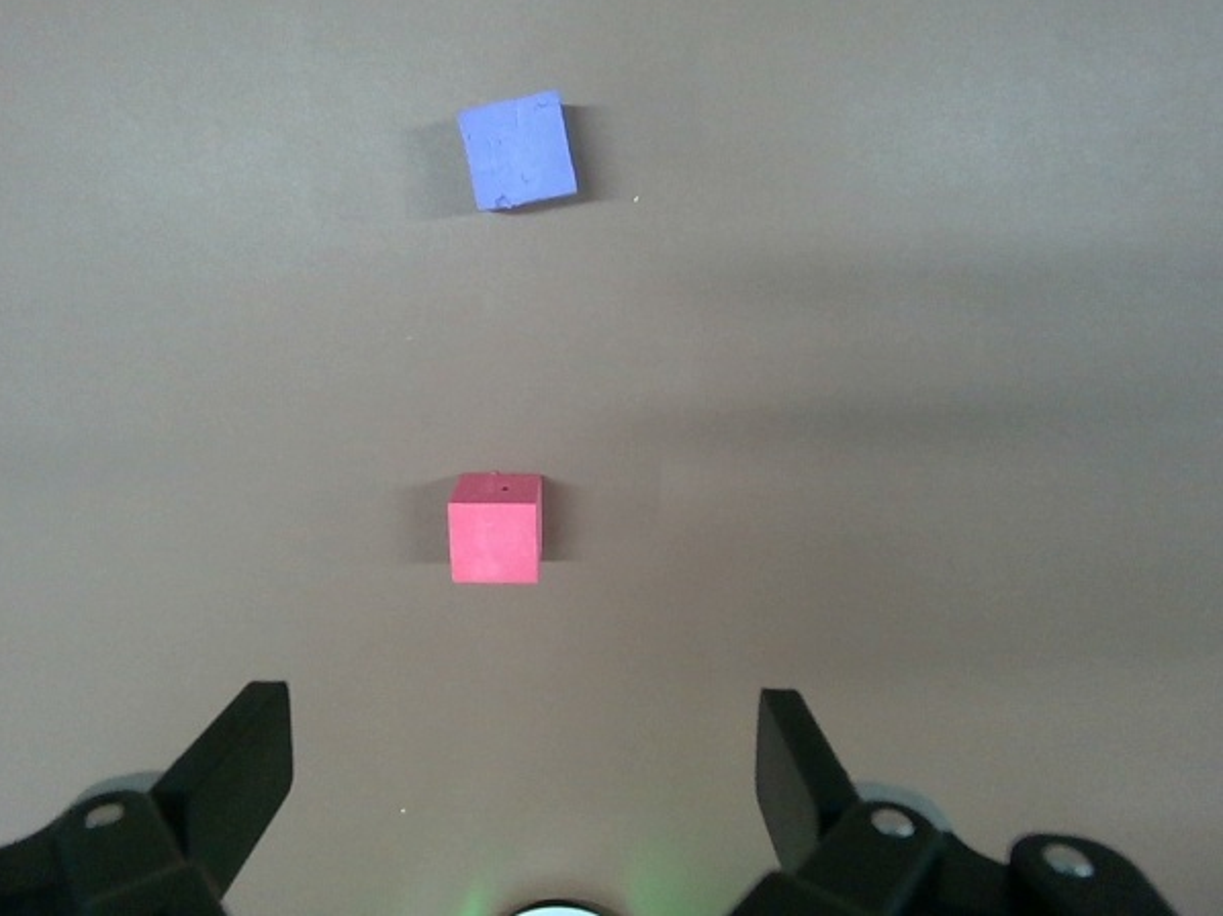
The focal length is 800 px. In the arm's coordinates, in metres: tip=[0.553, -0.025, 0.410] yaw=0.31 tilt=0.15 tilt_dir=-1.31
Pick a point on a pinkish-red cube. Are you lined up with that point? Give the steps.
Pinkish-red cube: at (493, 508)
Going straight down, the gripper lands at: (564, 385)
Gap right in the image ≈ -0.048 m
Gap up in the image ≈ -0.073 m
Image right, in the arm's axes = (cos(yaw), sin(yaw)) = (cos(0.31), sin(0.31)) = (0.952, 0.305)
Image up, in the arm's axes = (-sin(yaw), cos(yaw)) = (-0.305, 0.952)
Move = gap right × image right + gap up × image up = -0.048 × (0.952, 0.305) + (-0.073) × (-0.305, 0.952) = (-0.023, -0.084) m
Target = tip + move = (0.553, -0.025) + (-0.023, -0.084) = (0.530, -0.109) m
Distance to move = √((-0.023)² + (-0.084)²) = 0.087 m
Lined up (within 0.02 m)? 0.087 ≥ 0.02, so no
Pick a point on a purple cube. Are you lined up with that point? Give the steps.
Purple cube: at (516, 140)
Going straight down, the gripper lands at: (564, 385)
Gap right in the image ≈ -0.024 m
Gap up in the image ≈ 0.160 m
Image right, in the arm's axes = (cos(yaw), sin(yaw)) = (cos(0.31), sin(0.31)) = (0.952, 0.305)
Image up, in the arm's axes = (-sin(yaw), cos(yaw)) = (-0.305, 0.952)
Move = gap right × image right + gap up × image up = -0.024 × (0.952, 0.305) + 0.160 × (-0.305, 0.952) = (-0.072, 0.145) m
Target = tip + move = (0.553, -0.025) + (-0.072, 0.145) = (0.481, 0.120) m
Distance to move = √((-0.072)² + 0.145²) = 0.162 m
Lined up (within 0.02 m)? 0.162 ≥ 0.02, so no
